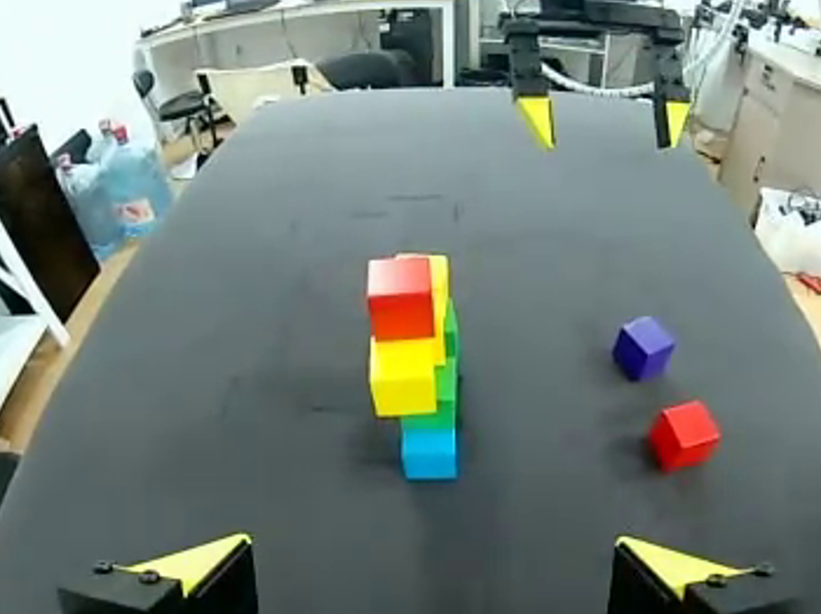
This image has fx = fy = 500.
Suppose a hand passes sideways just in front of the lens, blocking the red cube seen at (x=399, y=282) earlier than the purple cube seen at (x=646, y=348). From which side, left or right, did it enter?
A) right
B) left
Answer: B)
Measuring in pixels up from the bottom edge of the photo, is the blue cube seen at (x=425, y=446) at a greater height than the purple cube seen at (x=646, y=348)?
A) no
B) yes
Answer: A)
Would pulling the purple cube seen at (x=646, y=348) toward the red cube seen at (x=399, y=282) mean dragging it to the left in the image?
A) yes
B) no
Answer: A)
